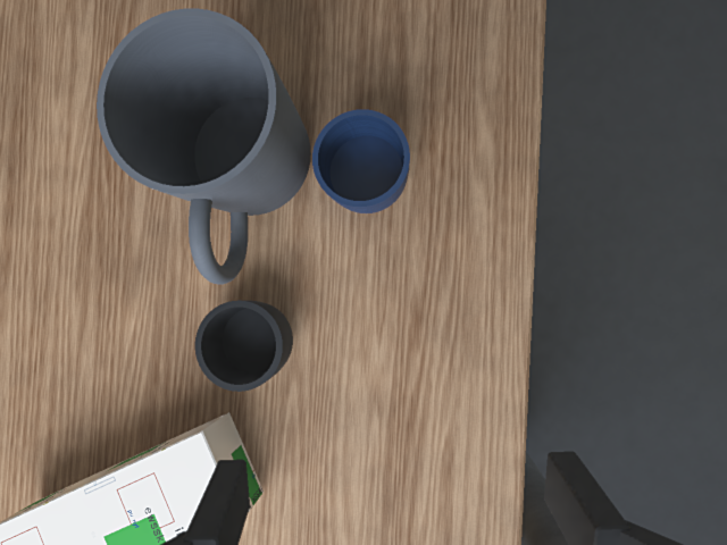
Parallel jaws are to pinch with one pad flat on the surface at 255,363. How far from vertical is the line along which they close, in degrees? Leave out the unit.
0
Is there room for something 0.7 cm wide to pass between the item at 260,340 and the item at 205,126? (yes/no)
yes
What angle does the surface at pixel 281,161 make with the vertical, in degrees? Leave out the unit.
2
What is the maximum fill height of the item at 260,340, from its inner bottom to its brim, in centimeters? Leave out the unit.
2.8
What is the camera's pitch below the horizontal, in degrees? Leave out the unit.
84
